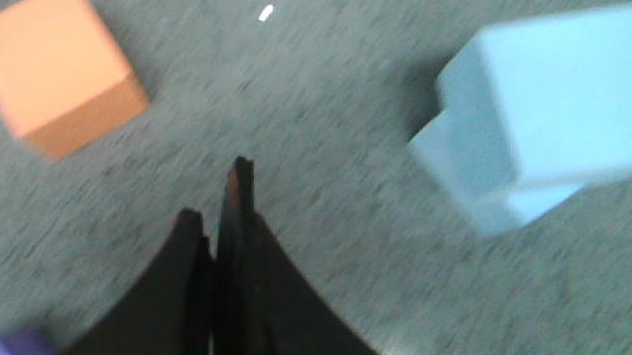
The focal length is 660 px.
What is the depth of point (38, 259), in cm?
34.3
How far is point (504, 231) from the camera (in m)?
0.337
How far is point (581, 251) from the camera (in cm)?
33.4
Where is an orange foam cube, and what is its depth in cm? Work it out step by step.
Position in the image: (56, 73)
Edges: (16, 3), (93, 139)
Size in the image = sqrt((93 - 16)^2 + (139 - 3)^2) = 156 px
True size ≈ 7.9 cm
Distance = focal length * true size / size in the image = 660 * 7.9 / 156 = 33.4 cm
